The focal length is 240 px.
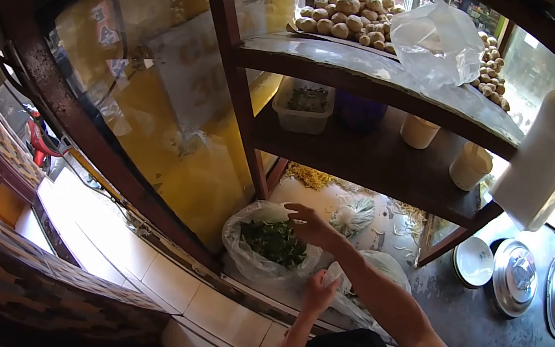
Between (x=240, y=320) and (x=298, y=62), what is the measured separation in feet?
4.408

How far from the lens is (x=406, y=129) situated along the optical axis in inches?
17.83

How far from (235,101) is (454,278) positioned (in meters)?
0.781

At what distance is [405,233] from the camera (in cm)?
65.9

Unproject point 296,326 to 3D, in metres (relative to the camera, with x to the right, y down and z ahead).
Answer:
(0.034, 0.291, 0.395)

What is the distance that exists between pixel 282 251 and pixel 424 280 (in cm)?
43.3

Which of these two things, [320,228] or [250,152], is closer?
[320,228]

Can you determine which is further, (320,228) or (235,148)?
(235,148)

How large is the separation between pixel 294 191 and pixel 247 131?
33.3 centimetres

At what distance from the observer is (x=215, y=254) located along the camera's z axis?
2.125 ft

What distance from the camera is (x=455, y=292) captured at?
20.57 inches

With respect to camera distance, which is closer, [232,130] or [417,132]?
[417,132]

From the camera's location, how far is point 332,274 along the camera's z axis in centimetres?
45.7

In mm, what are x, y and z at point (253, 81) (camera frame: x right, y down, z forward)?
(-61, -226, 562)

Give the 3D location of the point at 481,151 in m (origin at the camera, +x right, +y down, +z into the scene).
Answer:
(0.428, -0.058, 0.378)

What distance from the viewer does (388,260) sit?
1.563ft

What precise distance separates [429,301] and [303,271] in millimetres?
397

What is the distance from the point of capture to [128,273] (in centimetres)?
131.2

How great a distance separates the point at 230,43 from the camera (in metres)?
0.331

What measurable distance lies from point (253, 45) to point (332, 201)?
20.95 inches

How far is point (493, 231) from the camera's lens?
2.042ft
